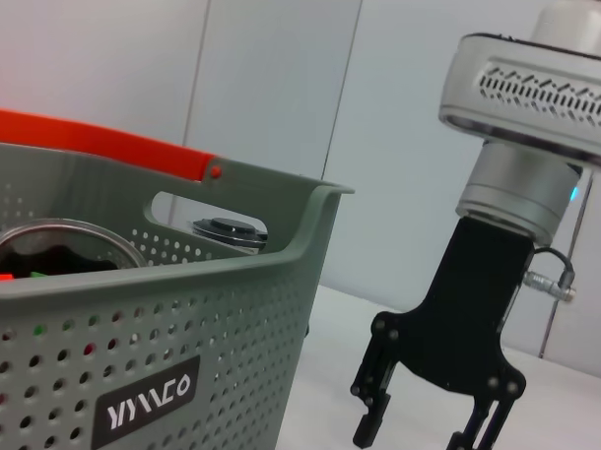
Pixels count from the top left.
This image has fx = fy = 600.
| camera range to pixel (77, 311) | 8 inches |
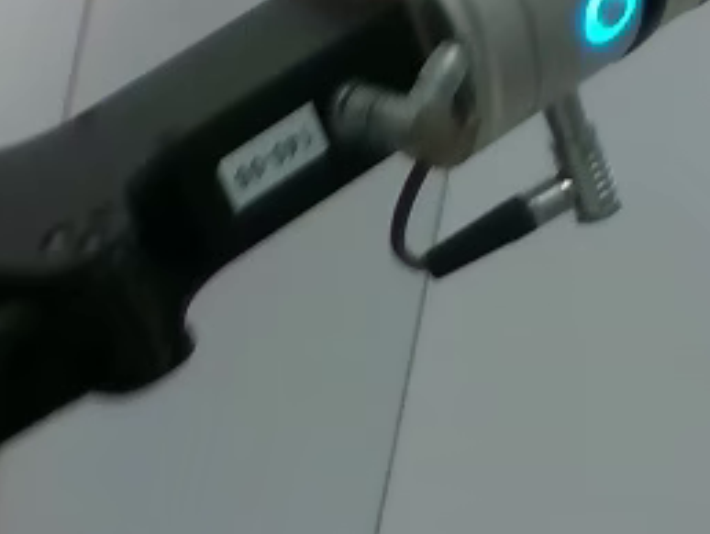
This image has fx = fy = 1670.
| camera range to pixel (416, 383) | 40 inches |
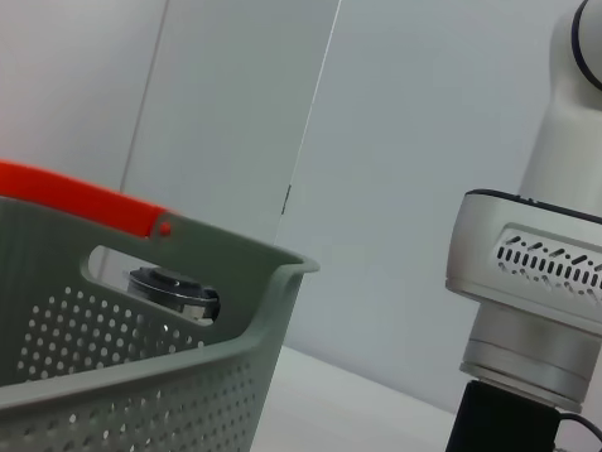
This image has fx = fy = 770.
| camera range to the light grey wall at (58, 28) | 23 inches |
